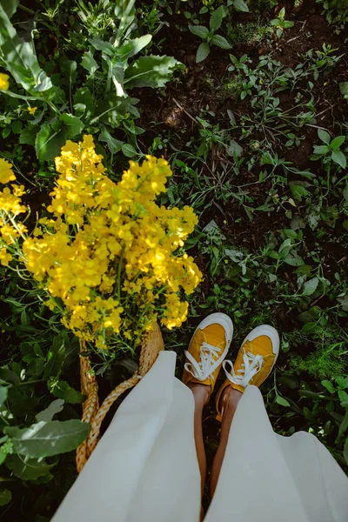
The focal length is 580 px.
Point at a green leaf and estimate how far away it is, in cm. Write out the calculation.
Pixel: (48, 438)
Opposite edges: (12, 442), (88, 432)
Apparent size = sqrt((88 - 12)^2 + (442 - 432)^2) = 77 px
Real size: about 11.9 cm
Distance from the camera = focal length * real size / apparent size = 580 * 11.9 / 77 = 89.6 cm
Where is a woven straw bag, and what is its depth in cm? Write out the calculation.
Pixel: (93, 398)
Opposite edges: (77, 470), (156, 324)
Apparent size = sqrt((156 - 77)^2 + (470 - 324)^2) = 166 px
Real size: about 30.9 cm
Distance from the camera = focal length * real size / apparent size = 580 * 30.9 / 166 = 108.0 cm
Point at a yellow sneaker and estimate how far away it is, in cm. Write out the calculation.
Pixel: (251, 361)
Opposite edges: (217, 418), (275, 329)
Apparent size = sqrt((275 - 217)^2 + (418 - 329)^2) = 106 px
Real size: about 24.6 cm
Distance from the camera = focal length * real size / apparent size = 580 * 24.6 / 106 = 134.6 cm
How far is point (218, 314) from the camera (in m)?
1.353
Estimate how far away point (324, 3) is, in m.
1.315
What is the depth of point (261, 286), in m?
1.367
